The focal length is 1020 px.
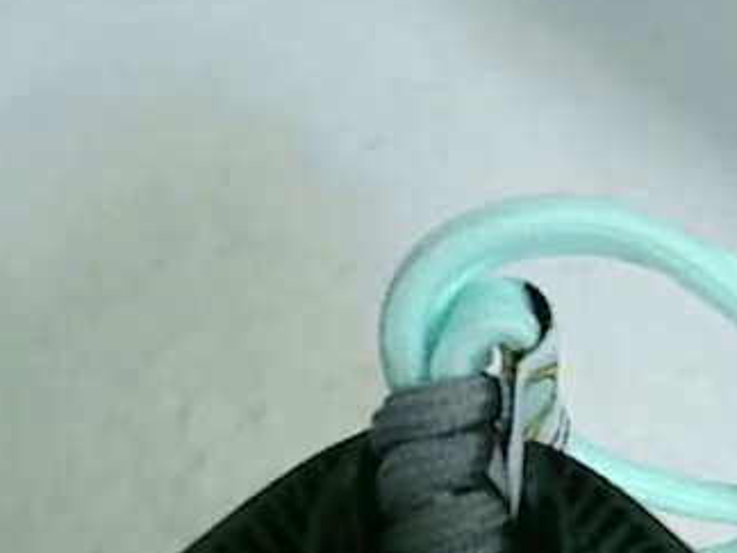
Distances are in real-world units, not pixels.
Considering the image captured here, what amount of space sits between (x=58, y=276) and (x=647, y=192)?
20.0 cm

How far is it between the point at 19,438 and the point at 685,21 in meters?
0.276

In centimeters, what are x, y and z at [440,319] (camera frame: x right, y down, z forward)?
(1.0, 0.6, 13.8)

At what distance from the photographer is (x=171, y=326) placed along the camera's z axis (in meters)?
0.335

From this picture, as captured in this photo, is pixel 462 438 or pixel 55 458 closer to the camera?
pixel 462 438

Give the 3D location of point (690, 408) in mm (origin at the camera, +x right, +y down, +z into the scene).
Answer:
(107, 44, 331)

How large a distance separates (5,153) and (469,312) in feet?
0.847

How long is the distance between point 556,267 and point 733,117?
0.309ft

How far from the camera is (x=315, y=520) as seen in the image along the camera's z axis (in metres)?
0.117

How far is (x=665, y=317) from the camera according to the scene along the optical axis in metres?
0.342

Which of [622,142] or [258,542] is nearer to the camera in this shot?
[258,542]

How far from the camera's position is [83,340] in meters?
0.332

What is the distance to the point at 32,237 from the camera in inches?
13.52

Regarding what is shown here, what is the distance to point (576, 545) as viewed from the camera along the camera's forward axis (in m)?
0.111

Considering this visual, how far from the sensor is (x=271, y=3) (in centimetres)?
38.0

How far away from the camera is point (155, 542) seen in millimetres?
310

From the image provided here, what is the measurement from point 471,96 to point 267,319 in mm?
111

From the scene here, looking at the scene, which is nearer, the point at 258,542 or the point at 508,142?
the point at 258,542

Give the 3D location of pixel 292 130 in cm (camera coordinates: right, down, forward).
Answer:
(-2.6, -5.0, 36.2)

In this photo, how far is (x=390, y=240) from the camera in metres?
0.349
